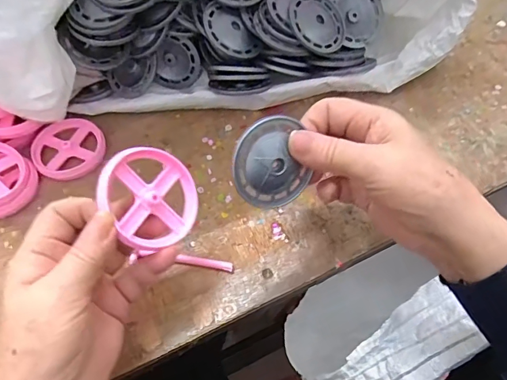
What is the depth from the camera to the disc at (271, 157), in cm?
26.8
